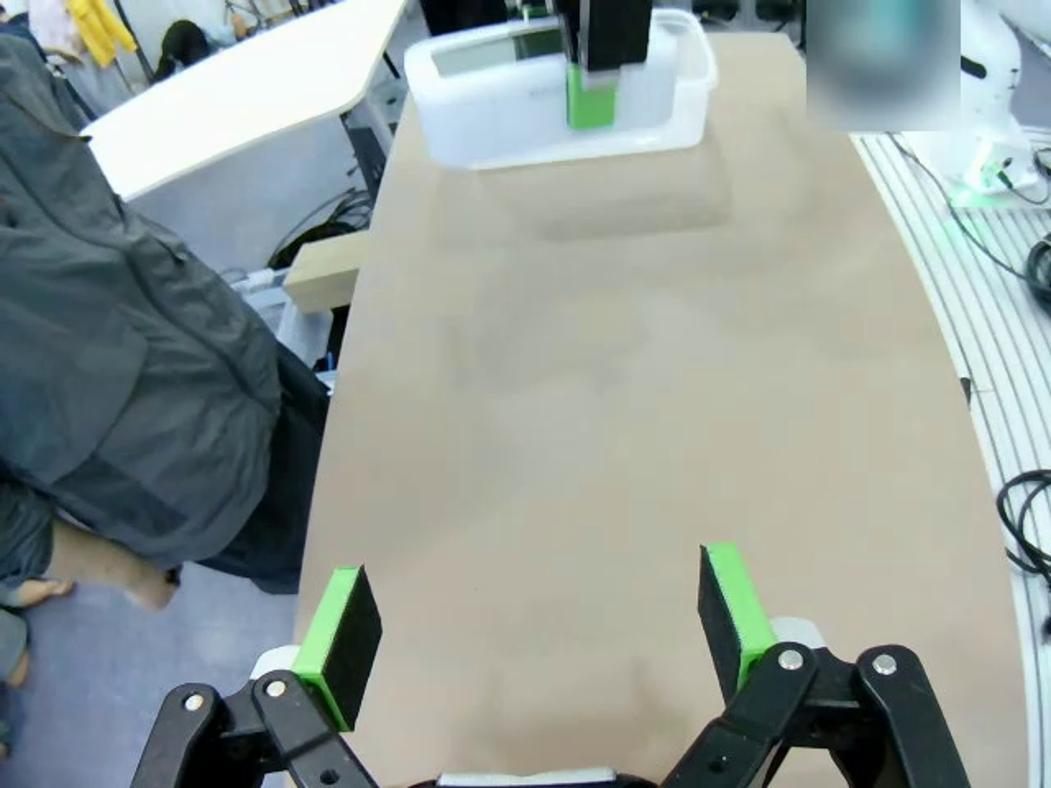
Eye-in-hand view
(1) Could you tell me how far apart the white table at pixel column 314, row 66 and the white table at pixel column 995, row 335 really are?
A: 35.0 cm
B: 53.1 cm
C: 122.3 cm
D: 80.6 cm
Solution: C
